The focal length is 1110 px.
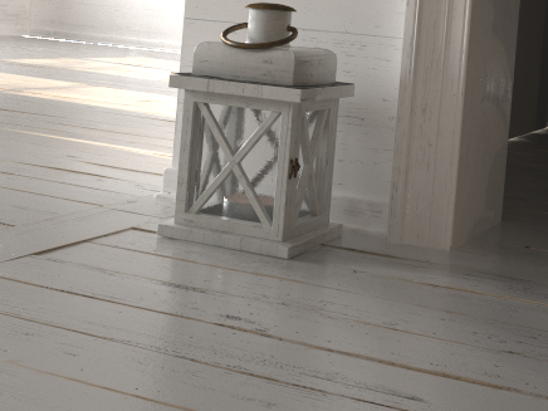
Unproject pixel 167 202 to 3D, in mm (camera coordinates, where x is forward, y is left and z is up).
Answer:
(2589, 243, 8)

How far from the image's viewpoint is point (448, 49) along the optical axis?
7.45ft

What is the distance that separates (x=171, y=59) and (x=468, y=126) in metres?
6.08

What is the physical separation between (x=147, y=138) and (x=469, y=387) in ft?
7.65

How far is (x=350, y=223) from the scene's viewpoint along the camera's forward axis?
2432mm

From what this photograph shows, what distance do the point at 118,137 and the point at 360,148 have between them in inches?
56.8

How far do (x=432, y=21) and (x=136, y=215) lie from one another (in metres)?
0.75

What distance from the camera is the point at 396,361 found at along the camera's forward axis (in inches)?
62.3

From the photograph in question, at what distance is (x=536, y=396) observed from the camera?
4.91 ft

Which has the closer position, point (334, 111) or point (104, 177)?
point (334, 111)

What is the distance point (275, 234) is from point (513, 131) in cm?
266

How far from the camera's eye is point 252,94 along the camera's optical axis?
6.96 ft

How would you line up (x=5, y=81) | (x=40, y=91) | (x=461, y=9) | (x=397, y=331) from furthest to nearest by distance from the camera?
1. (x=5, y=81)
2. (x=40, y=91)
3. (x=461, y=9)
4. (x=397, y=331)

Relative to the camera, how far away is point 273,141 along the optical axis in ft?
7.11

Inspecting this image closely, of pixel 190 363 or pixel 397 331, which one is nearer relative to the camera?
pixel 190 363

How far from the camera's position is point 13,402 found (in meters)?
1.33

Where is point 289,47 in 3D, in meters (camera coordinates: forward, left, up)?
(2.24, -0.03, 0.32)

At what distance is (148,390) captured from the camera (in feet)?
4.62

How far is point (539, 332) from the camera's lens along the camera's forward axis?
1785 millimetres

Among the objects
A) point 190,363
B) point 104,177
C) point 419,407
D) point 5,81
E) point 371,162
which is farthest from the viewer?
point 5,81

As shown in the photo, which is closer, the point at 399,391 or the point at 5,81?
the point at 399,391

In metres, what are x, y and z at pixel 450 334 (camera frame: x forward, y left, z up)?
(1.73, -0.27, -0.19)

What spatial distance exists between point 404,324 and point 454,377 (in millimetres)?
236
